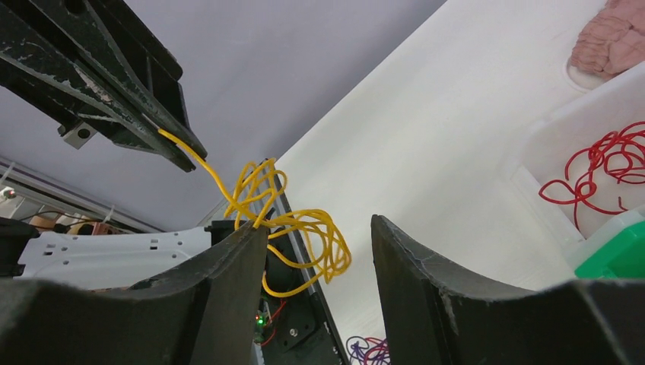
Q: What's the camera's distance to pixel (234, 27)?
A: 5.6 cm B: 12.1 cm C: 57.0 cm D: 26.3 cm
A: C
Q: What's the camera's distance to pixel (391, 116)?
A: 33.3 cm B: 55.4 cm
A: B
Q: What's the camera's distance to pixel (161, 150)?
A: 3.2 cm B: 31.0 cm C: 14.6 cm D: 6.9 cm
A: C
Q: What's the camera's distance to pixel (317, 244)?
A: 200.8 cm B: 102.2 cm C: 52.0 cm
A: C
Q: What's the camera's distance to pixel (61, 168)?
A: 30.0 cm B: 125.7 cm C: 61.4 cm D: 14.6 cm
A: C
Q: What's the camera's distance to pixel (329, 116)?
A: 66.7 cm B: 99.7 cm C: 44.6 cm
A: A
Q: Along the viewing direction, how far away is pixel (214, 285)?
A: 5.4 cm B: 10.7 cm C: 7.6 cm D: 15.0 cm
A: C
